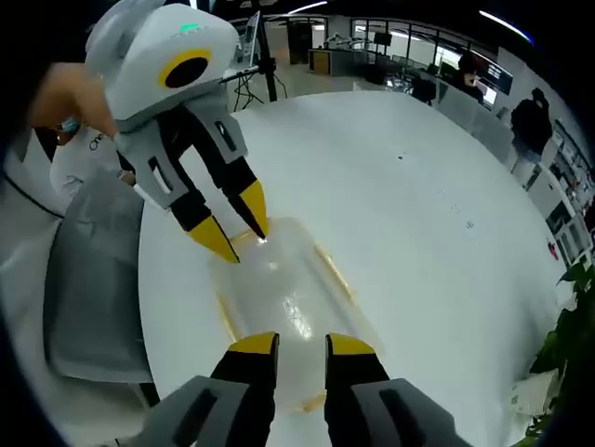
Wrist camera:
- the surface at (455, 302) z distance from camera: 21 cm
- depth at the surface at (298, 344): 21 cm
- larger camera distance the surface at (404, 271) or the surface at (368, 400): the surface at (404, 271)
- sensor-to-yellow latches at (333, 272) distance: 25 cm
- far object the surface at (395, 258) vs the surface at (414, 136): the surface at (414, 136)
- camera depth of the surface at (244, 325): 22 cm
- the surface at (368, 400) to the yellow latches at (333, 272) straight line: 20 cm
